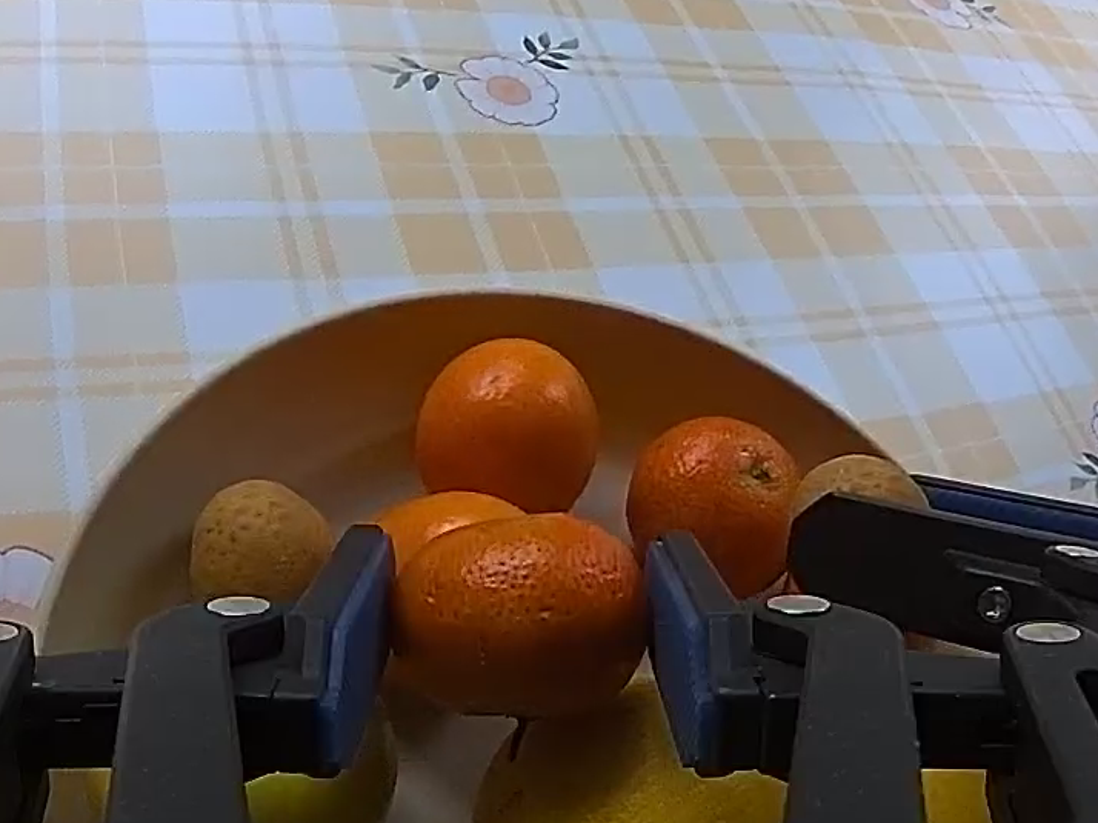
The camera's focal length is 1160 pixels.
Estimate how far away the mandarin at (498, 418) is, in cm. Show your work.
Real size ≈ 3.3 cm
Endpoints: (422, 402), (599, 440)
Size in pixels = sqrt((599 - 422)^2 + (440 - 402)^2) = 181 px
Distance from the camera = focal length * real size / size in pixels = 1160 * 3.3 / 181 = 21.1 cm
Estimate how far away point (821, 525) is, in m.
0.17
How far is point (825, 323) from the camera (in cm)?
30.5
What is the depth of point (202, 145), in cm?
27.6
